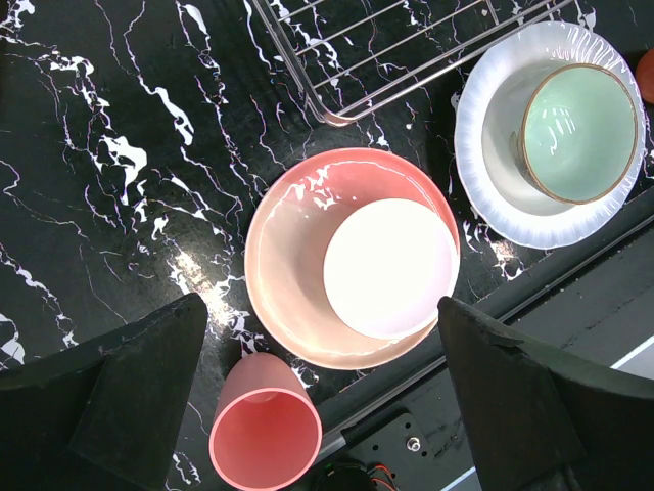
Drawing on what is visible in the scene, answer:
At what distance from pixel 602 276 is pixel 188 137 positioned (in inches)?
18.32

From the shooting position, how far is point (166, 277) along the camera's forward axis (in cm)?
35.1

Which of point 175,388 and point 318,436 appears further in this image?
point 318,436

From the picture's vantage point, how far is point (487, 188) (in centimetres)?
36.9

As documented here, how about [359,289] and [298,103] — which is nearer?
[359,289]

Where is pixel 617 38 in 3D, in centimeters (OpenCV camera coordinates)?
(30.9, -22.6, 42.2)

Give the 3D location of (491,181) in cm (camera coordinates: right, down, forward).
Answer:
(15.2, -6.3, 37.1)

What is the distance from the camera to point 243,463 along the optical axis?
0.29 m

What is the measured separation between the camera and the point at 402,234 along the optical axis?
330 mm

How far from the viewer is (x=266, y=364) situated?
0.33 meters

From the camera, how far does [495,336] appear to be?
0.333ft

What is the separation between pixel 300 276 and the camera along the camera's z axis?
0.37m

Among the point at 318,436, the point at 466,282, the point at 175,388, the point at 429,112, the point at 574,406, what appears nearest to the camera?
the point at 574,406

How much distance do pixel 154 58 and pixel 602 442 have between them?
0.38m

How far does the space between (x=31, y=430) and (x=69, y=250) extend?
0.32 metres

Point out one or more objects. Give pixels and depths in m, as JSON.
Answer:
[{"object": "pink-cream plate", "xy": [287, 266], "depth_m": 0.365}, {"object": "cream bowl", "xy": [388, 266], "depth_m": 0.337}]

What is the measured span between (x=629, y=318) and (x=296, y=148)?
432 mm

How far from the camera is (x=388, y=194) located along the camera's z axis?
1.236 ft
